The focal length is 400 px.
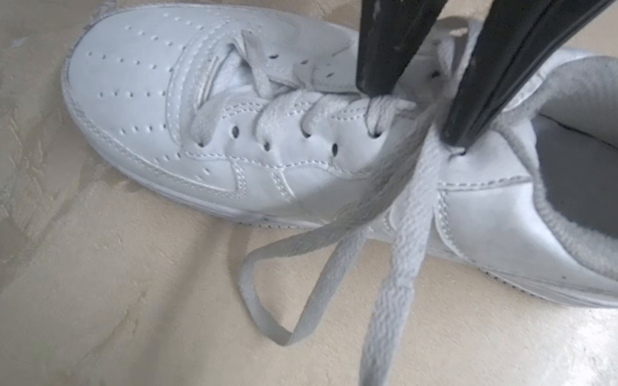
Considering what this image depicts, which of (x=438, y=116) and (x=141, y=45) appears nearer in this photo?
(x=438, y=116)

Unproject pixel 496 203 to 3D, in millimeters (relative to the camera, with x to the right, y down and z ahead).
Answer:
(52, 3, 103)

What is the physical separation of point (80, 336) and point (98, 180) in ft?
0.238

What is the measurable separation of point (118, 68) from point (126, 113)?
17 mm

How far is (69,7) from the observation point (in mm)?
255

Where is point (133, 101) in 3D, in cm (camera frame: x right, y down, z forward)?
(-6.8, -3.4, 17.2)

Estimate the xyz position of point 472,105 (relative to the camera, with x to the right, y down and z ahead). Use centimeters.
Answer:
(4.0, -2.0, 9.3)

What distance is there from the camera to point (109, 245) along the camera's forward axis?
0.216m

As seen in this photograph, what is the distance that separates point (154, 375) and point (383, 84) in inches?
6.52

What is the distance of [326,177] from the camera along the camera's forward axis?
141 mm

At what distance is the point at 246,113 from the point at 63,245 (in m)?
0.130

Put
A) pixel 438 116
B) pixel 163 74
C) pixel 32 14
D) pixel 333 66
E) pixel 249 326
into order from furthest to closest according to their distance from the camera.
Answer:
pixel 32 14 → pixel 249 326 → pixel 163 74 → pixel 333 66 → pixel 438 116

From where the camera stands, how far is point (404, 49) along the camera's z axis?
0.116 metres

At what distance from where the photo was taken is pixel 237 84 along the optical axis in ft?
0.522

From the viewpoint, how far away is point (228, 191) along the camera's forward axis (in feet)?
0.547

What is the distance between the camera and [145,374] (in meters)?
0.198

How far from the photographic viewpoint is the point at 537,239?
0.103 meters

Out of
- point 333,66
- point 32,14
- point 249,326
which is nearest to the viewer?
point 333,66

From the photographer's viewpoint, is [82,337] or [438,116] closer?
[438,116]

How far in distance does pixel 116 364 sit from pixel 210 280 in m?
0.055

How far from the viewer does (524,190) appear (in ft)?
0.328

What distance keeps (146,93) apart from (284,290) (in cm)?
10.1

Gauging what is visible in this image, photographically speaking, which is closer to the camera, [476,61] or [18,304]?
[476,61]
